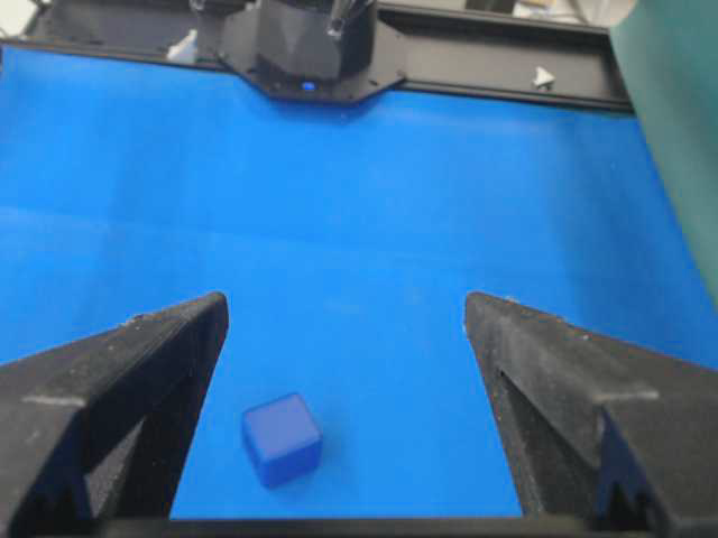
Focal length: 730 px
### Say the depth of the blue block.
~17.5 in

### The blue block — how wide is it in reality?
~1.9 in

